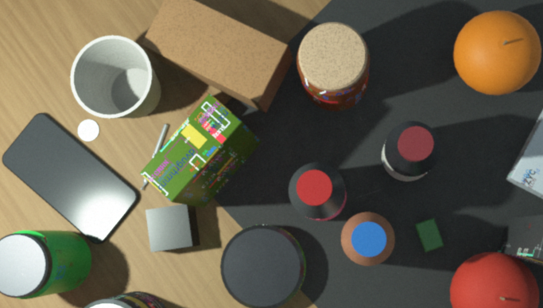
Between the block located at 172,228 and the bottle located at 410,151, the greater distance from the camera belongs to the block.
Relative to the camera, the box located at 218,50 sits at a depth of 79.2 cm.
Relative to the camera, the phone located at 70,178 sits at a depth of 85.8 cm.
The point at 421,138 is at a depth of 69.9 cm.
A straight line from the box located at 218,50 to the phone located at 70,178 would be 21.9 cm long.
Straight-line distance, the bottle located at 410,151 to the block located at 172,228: 25.7 cm.
